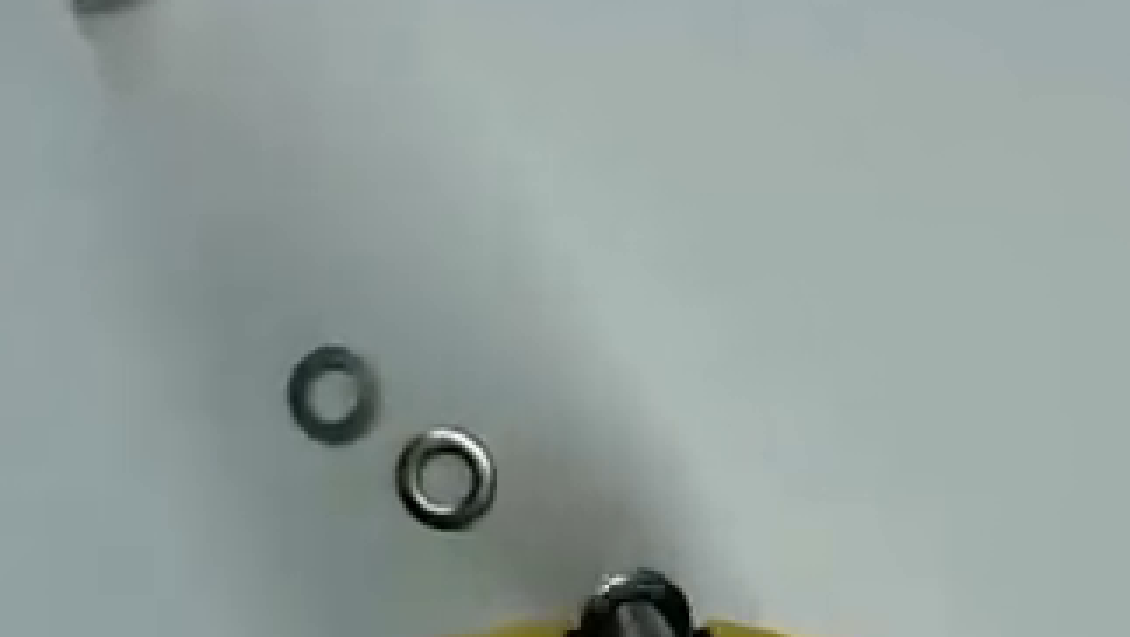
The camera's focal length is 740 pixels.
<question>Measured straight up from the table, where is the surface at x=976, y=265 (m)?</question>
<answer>0.000 m.</answer>
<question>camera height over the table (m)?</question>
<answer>0.142 m.</answer>
